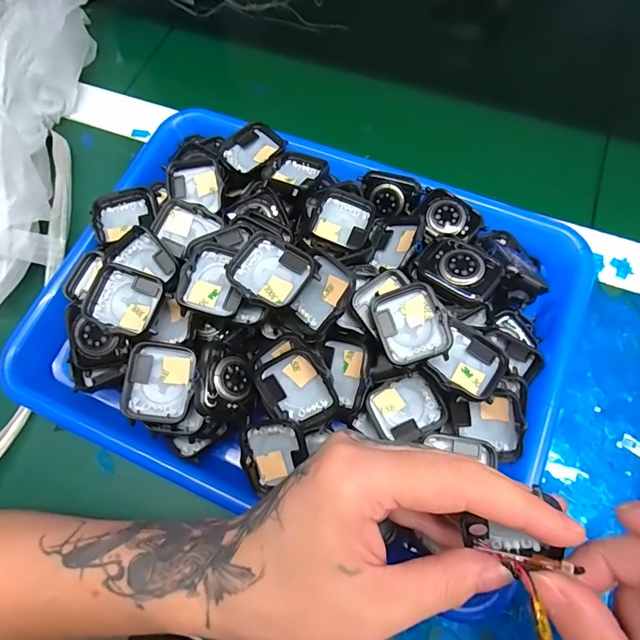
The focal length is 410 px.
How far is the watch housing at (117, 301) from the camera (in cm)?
24.1
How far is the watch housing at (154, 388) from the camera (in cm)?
23.1
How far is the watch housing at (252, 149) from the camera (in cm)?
30.3
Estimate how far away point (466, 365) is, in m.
0.228
